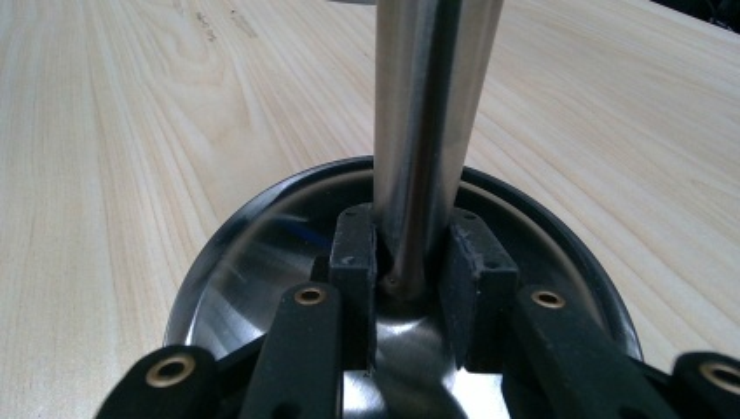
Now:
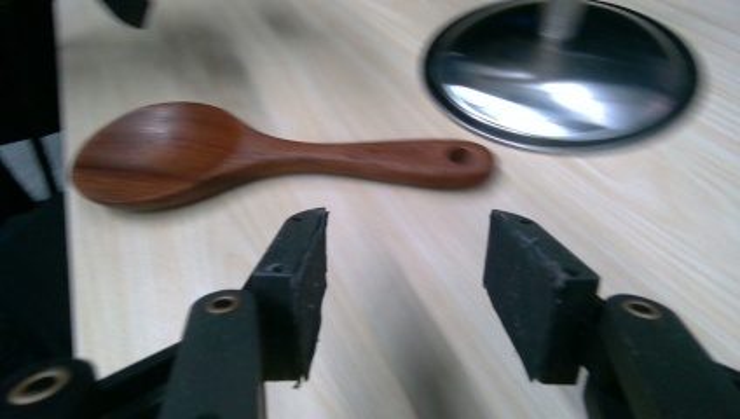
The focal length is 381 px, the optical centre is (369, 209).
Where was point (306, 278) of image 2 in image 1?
on the gripper
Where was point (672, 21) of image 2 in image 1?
[599, 238]
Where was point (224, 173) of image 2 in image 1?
out of view
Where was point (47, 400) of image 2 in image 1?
on the gripper
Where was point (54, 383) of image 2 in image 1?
on the gripper
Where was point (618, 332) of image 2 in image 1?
on the gripper
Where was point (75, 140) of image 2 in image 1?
out of view
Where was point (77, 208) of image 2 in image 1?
out of view
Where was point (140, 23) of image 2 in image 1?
out of view
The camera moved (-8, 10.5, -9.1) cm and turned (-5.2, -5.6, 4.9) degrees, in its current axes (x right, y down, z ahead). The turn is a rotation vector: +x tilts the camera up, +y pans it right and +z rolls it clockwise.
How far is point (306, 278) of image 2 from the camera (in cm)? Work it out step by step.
Same point in image 1: it moves with the camera, so can't triangulate
Depth by eye ≈ 7.3 cm
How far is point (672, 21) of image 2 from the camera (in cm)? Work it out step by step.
Same point in image 1: (599, 238)
Lens distortion: small
With the camera's turn undone = (599, 238) rotated by (5.2, 5.6, -4.9) degrees = (653, 181)
Shift in y = 181 - 21 = 160 px
Pixels from centre = 181 - 209 = -28 px
Depth = (focal length · move down - pixels from centre · move ahead) / shift = (381 · 10.5 - (-28) · (-9.1)) / 160 = (4000.5 - 254.8) / 160 = 3745.7 / 160 = 23.4 cm
